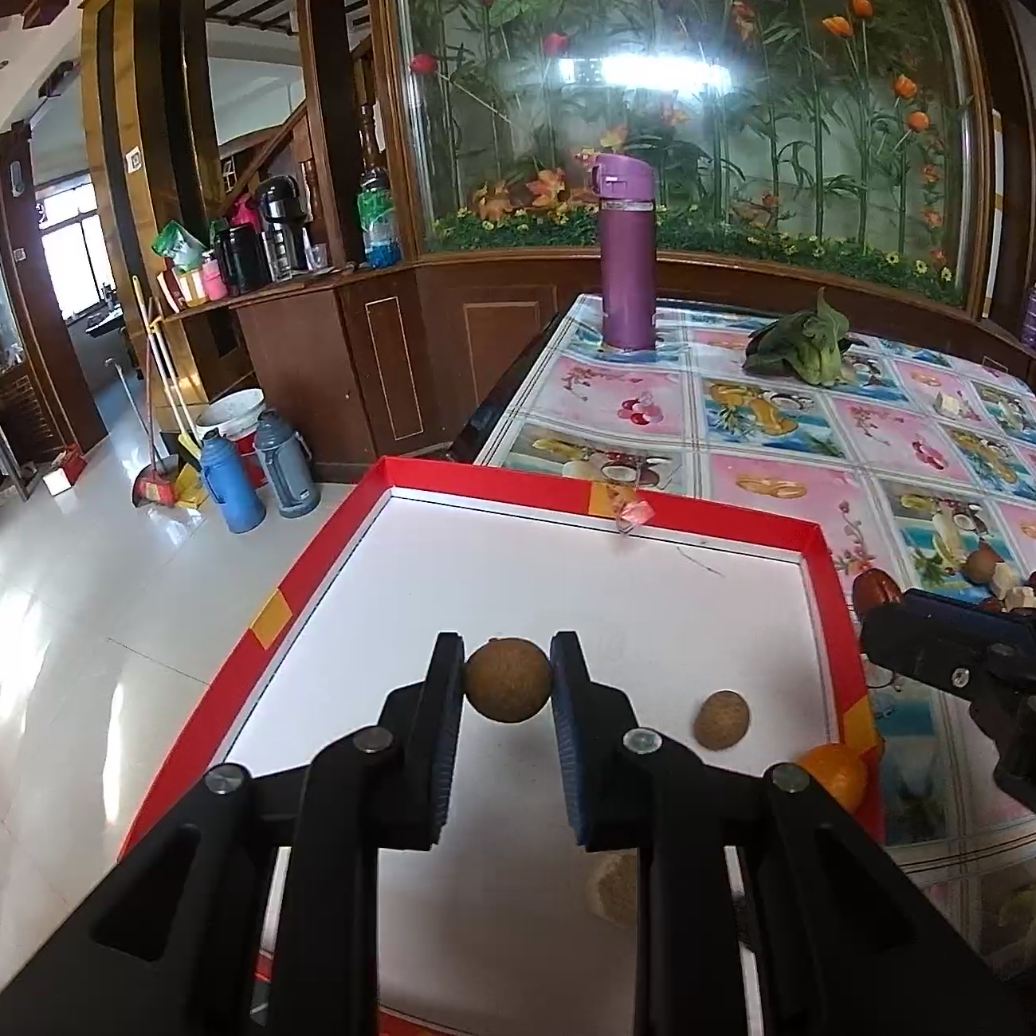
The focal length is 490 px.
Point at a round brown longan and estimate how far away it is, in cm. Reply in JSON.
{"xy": [506, 680], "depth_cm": 10.7}
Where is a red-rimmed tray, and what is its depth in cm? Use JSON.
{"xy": [318, 574], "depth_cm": 23.4}
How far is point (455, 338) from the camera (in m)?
1.43
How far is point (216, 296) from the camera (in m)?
1.31
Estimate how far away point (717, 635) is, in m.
0.21
